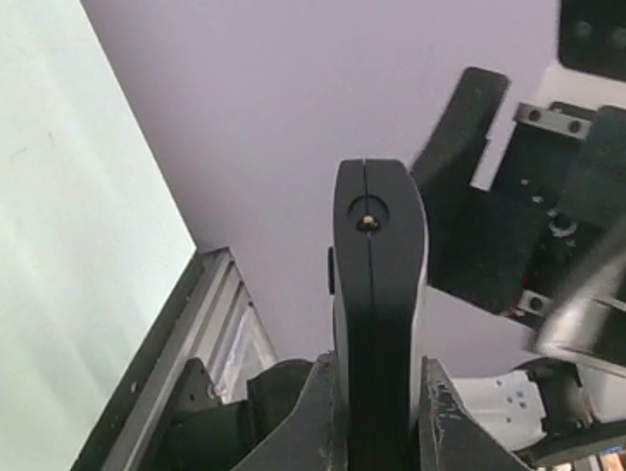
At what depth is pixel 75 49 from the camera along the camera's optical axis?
61.8cm

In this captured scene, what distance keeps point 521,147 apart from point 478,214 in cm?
3.6

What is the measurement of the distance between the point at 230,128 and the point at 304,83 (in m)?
0.097

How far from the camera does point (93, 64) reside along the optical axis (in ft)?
2.104

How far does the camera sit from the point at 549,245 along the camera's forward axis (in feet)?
0.911

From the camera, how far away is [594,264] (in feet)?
0.709

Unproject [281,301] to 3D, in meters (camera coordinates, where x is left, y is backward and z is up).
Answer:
(0.037, -0.855, -0.083)

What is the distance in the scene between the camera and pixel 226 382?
0.689m

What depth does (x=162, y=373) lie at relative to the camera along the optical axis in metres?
0.586

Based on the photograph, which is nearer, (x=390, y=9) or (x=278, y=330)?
(x=390, y=9)

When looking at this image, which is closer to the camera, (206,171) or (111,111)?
(111,111)

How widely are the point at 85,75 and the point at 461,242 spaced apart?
442 mm

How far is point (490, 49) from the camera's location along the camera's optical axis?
2.271 feet

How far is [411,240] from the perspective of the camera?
3.83 inches

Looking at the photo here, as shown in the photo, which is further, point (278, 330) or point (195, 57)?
point (278, 330)

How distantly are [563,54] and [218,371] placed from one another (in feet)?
1.611

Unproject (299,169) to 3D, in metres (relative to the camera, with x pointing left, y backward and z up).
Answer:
(0.014, -0.776, 0.074)
